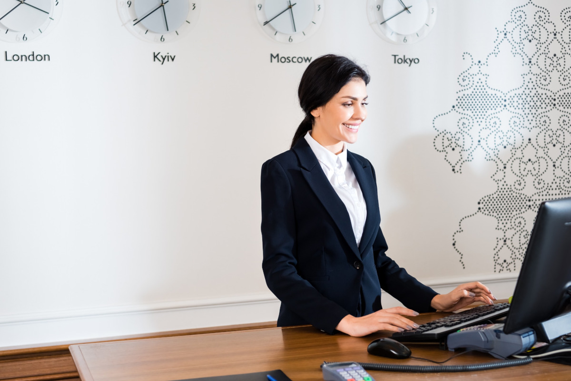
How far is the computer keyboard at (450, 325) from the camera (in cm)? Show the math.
Edges: (397, 340), (509, 305)
True size: about 31.5 cm
Size in the image = sqrt((509 - 397)^2 + (340 - 305)^2) = 117 px
Focal length: about 540 px
Depth = focal length * true size / size in the image = 540 * 31.5 / 117 = 145.4 cm
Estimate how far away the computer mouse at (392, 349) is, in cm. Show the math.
Edges: (368, 345), (411, 353)
True size: about 10.5 cm
Size in the image = sqrt((411 - 368)^2 + (353 - 345)^2) = 44 px
Depth = focal length * true size / size in the image = 540 * 10.5 / 44 = 128.9 cm
